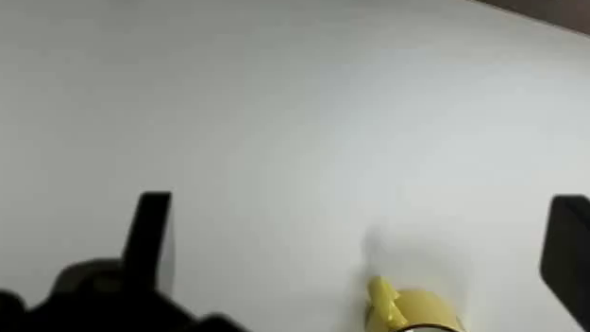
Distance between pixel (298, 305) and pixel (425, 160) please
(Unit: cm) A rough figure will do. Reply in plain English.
Between pixel (298, 305) and pixel (425, 160), the distance is 17 cm.
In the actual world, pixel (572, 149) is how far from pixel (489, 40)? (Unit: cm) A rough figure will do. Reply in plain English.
The 3D distance between pixel (572, 149) and pixel (489, 40) comes to 12 cm.
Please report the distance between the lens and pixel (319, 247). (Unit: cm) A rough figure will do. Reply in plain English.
From the viewpoint of this photo, pixel (319, 247) is 63 cm away.
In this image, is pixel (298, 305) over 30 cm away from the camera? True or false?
True.
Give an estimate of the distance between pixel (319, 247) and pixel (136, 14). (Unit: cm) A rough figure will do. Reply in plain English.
The distance of pixel (319, 247) from pixel (136, 14) is about 26 cm.
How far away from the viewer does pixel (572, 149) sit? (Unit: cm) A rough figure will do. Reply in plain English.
Pixel (572, 149) lies at roughly 60 cm from the camera.
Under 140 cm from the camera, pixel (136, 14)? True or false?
True.
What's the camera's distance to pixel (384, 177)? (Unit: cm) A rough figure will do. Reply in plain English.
Relative to the camera, pixel (384, 177) sits at a depth of 61 cm.
